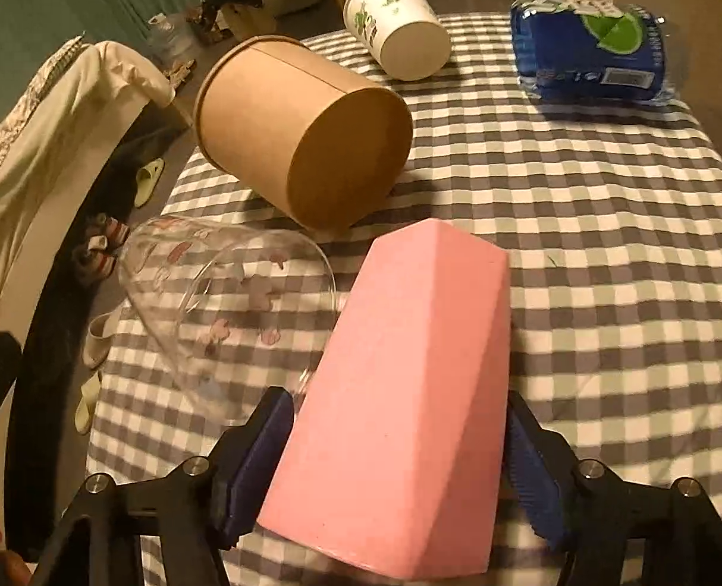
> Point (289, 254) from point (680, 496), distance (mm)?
191 millimetres
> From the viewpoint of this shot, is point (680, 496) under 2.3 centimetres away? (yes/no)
no
